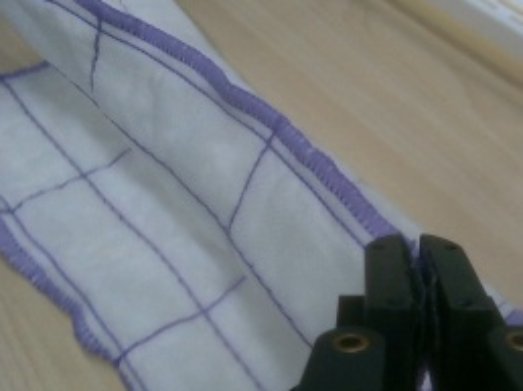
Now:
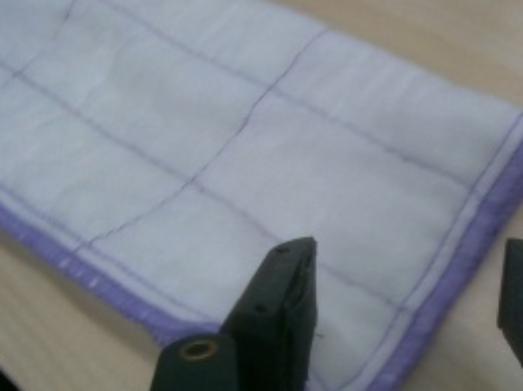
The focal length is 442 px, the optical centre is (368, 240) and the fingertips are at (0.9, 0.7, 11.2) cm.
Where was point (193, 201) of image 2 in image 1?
[201, 328]
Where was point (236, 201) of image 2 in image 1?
[233, 343]
